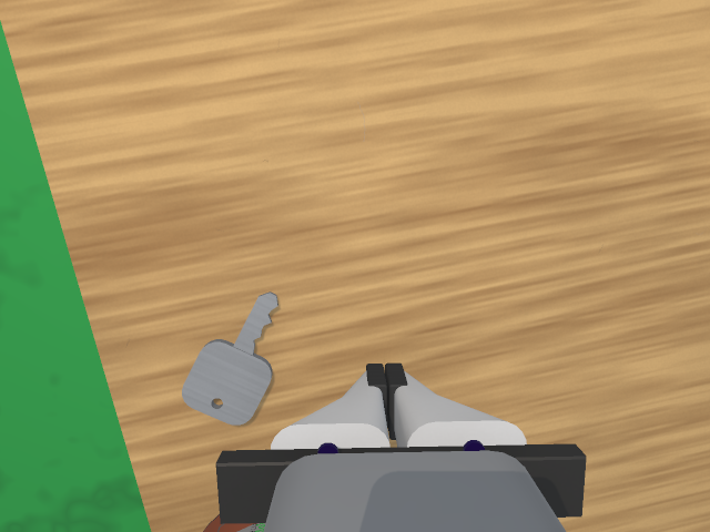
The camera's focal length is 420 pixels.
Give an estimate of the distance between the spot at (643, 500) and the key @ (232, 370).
17.3 centimetres
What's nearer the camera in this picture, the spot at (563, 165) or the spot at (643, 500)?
The spot at (563, 165)
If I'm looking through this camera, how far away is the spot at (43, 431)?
14.6 centimetres
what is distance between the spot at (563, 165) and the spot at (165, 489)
18.5 centimetres
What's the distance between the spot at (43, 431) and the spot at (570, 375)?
19.2 centimetres
